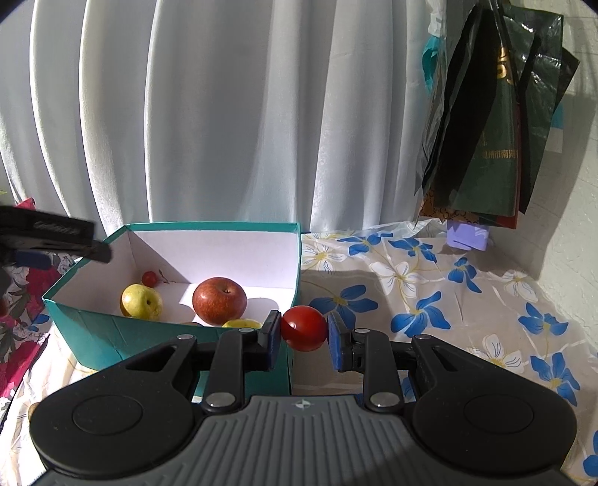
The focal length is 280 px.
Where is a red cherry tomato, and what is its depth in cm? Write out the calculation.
Location: (304, 328)
Opposite edges: (304, 305), (304, 351)
Size in the image = 351 - 305 = 46 px
Actual size ~ 2.1 cm
Depth = focal length * actual size / size in the image = 280 * 2.1 / 46 = 12.8 cm
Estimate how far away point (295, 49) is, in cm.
41.2
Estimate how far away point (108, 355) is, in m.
0.23
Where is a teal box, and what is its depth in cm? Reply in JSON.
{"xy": [260, 255], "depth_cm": 40.2}
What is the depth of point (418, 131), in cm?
50.5
